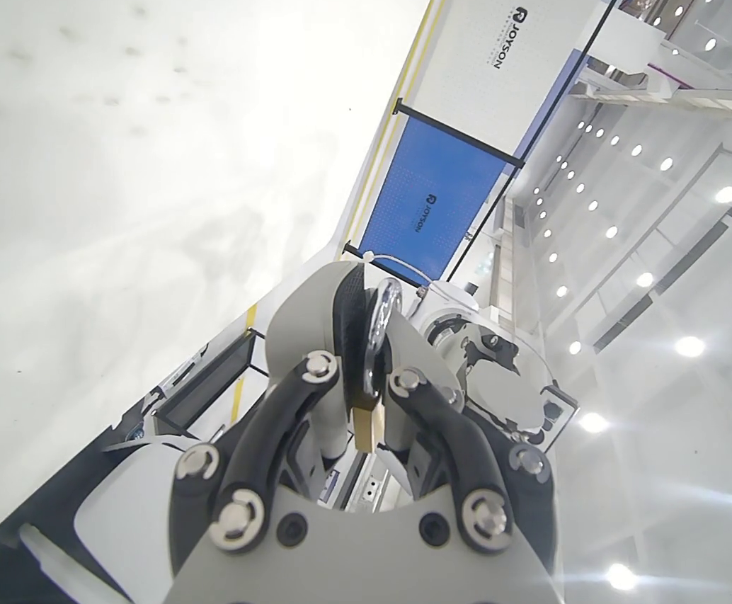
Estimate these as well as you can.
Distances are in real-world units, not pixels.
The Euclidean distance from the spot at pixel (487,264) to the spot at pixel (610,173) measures 2.61 m.
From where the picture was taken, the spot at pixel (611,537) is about 3.33 m away.
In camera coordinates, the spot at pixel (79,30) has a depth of 0.13 m.
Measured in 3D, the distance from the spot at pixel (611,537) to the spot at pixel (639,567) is 0.34 m.
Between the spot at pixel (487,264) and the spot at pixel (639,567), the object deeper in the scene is the spot at pixel (487,264).
